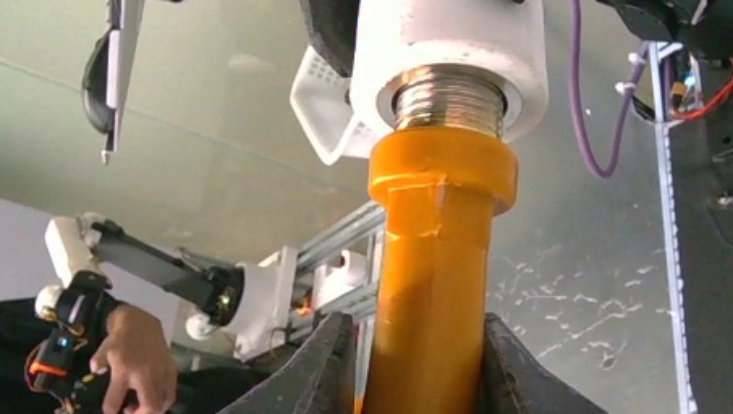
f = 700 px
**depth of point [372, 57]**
12.4 cm

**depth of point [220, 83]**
157.1 cm

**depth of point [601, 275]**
55.4 cm

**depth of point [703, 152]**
50.2 cm

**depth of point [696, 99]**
52.5 cm

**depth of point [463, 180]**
11.4 cm

